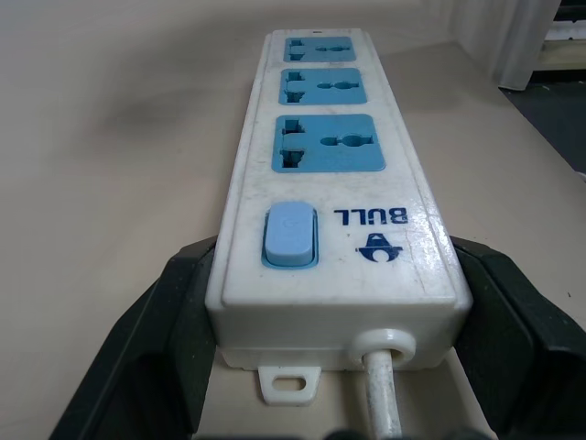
Q1. teleop here, will the power strip fit between the pads at 8 cm open?
A1. yes

